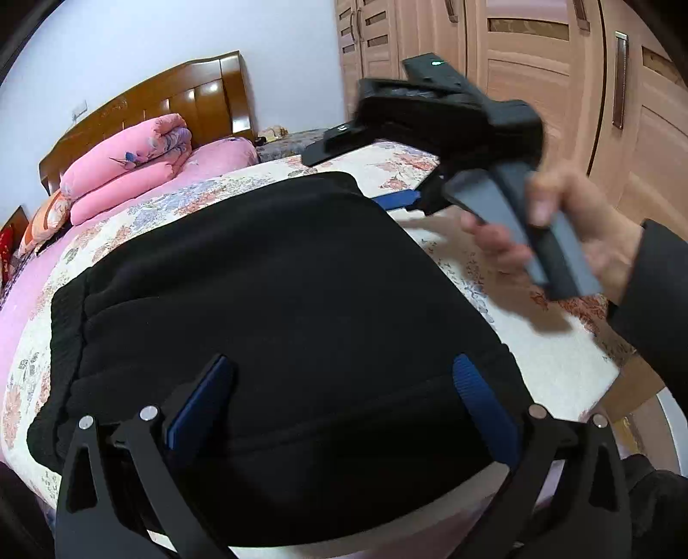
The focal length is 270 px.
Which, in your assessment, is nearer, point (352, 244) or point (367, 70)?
point (352, 244)

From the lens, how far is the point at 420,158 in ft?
1.381

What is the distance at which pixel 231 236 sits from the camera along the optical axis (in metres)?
0.174

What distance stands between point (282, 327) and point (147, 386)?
84 millimetres

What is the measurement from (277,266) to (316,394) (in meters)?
0.087

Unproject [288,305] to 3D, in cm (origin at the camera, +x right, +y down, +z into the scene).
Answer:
(-3.0, 1.1, 14.2)

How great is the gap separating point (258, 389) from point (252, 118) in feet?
5.809

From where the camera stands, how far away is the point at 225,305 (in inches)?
5.63

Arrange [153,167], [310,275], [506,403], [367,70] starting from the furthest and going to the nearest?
[367,70] → [153,167] → [310,275] → [506,403]

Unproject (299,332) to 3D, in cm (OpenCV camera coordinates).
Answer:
(-2.1, 2.3, 12.9)

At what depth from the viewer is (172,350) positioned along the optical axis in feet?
0.398

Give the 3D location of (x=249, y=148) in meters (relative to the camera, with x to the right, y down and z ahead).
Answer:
(-0.466, -0.683, 1.138)

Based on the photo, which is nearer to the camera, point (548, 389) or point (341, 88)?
point (548, 389)

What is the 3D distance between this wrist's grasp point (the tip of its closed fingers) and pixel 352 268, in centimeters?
5.2

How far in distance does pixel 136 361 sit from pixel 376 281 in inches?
5.89

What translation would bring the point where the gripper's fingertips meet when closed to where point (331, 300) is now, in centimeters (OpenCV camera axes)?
(-0.6, -2.7, 1.2)

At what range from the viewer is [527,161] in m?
0.122

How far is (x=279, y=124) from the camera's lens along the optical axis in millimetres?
1464

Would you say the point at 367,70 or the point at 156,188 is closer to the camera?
the point at 156,188

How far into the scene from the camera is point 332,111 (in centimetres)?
149.4

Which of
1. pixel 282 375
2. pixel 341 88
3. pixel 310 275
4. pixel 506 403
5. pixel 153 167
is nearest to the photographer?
pixel 506 403

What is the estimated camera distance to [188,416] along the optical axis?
0.221ft

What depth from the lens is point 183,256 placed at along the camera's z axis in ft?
0.535

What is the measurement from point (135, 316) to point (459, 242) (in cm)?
27.4

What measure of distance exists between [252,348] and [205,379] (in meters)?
0.037

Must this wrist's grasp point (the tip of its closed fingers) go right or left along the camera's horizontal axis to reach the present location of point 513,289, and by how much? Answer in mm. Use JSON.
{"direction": "right", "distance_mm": 140}

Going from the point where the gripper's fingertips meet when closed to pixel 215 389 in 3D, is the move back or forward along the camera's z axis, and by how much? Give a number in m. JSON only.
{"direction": "back", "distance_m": 0.040}
